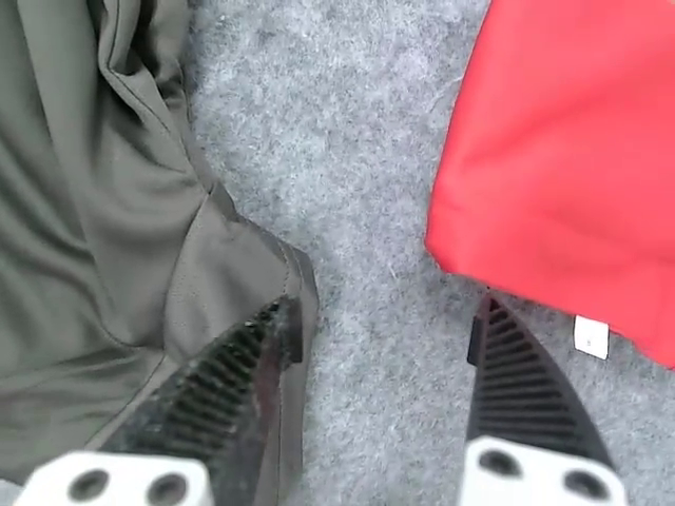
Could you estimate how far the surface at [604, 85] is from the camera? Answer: 0.198 meters.
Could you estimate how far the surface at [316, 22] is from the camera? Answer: 0.195 meters.
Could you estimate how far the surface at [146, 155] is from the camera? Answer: 0.161 meters.
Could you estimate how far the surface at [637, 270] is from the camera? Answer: 0.204 meters.
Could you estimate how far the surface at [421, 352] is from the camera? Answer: 0.216 meters.
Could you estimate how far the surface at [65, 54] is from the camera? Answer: 0.146 meters.
